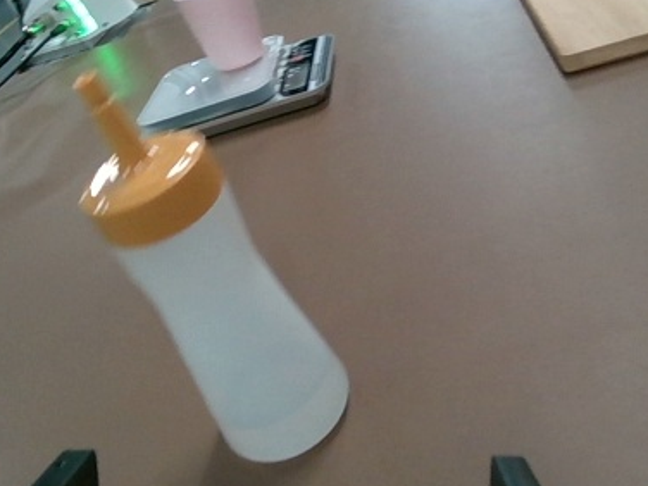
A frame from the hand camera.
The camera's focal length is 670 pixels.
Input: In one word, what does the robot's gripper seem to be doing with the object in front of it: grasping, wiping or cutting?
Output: Grasping
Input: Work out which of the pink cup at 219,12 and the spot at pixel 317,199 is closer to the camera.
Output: The spot at pixel 317,199.
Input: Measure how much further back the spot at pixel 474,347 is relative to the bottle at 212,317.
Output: 6.1 centimeters.
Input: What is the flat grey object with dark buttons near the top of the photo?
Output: It looks like a small digital scale.
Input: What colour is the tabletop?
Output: Brown
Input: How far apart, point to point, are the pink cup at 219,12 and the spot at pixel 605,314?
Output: 47.4 centimeters.
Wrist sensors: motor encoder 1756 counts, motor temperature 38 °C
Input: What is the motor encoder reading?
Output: 1756 counts
